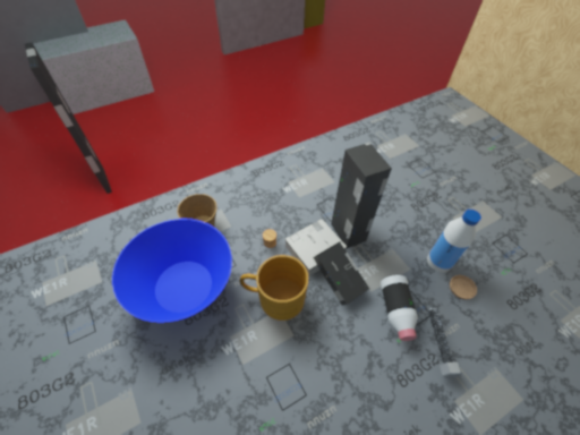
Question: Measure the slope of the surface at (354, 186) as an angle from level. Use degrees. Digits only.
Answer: 90

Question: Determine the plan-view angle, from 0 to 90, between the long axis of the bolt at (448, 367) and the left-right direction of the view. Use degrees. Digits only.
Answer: 87

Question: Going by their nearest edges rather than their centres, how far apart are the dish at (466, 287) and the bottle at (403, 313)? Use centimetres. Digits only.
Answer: 9.8

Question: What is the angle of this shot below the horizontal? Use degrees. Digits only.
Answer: 53

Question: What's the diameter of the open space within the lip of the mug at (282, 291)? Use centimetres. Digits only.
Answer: 8.9

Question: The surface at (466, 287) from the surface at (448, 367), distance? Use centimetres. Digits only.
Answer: 19.5

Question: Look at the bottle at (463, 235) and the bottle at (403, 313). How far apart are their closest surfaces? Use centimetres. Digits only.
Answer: 8.7

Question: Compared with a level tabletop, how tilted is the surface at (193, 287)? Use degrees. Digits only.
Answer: 0

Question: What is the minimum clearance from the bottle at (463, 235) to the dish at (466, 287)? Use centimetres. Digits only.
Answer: 1.8

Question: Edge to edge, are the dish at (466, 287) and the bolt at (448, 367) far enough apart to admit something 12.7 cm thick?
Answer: no

